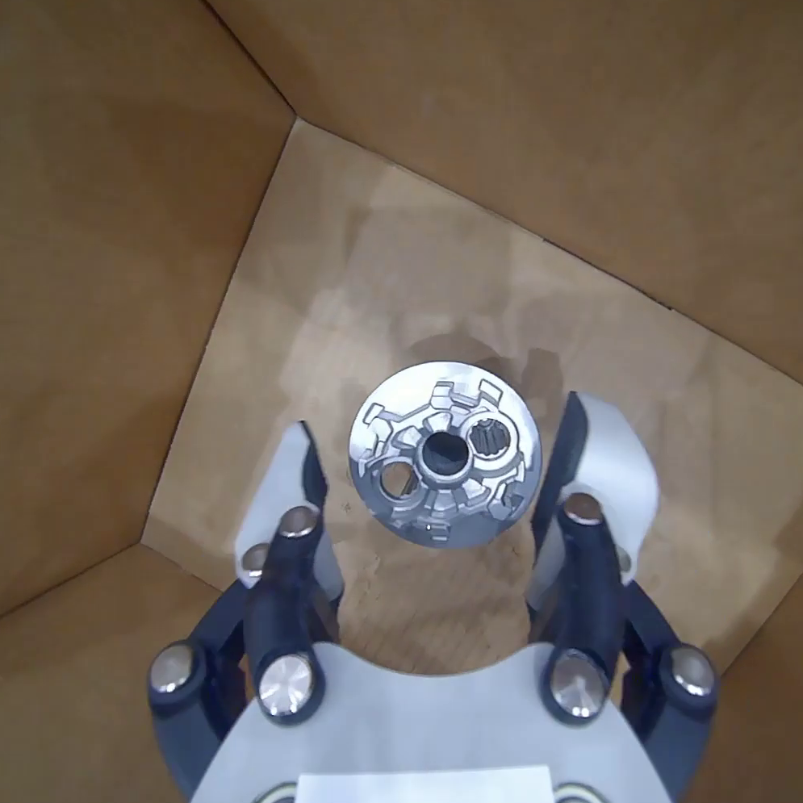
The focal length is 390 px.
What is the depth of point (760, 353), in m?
0.144
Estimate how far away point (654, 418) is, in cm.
15.7
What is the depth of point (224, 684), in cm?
7.4
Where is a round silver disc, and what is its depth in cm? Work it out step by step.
Location: (443, 493)
Opposite edges: (445, 361), (445, 548)
Size in pixels = 548 - 361 = 187 px
Actual size: about 5.7 cm
Depth = focal length * actual size / size in pixels = 390 * 5.7 / 187 = 11.9 cm
